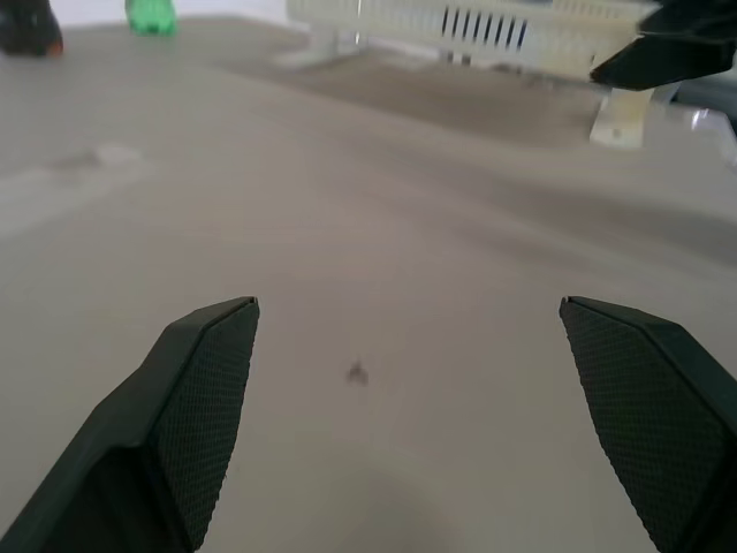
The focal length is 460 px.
| distance camera to pixel (572, 39) (centimeters) | 33.3 |
| front-most of pixel (7, 66), pixel (171, 454) | pixel (171, 454) |
| farther from lens, pixel (245, 319) or pixel (192, 384) | pixel (245, 319) |
| point-to-point distance pixel (577, 235)–pixel (245, 319) (centimeters) | 22.1 |
| pixel (577, 235) z-depth (centimeters) | 25.6 |
| measured depth of pixel (411, 131) (centimeters) | 38.0 |
